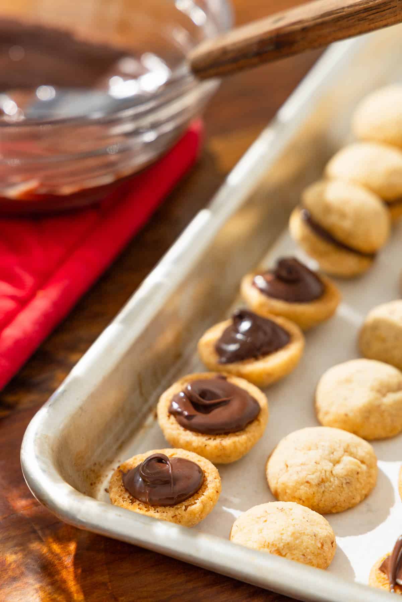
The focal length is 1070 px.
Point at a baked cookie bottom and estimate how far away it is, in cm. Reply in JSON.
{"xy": [178, 510], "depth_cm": 32.3}
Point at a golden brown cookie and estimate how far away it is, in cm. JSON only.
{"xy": [218, 440], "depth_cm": 34.5}
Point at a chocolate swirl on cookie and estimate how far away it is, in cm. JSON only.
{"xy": [213, 406], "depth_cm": 35.2}
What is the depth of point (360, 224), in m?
0.421
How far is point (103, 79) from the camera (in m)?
0.468
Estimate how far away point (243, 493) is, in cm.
34.9
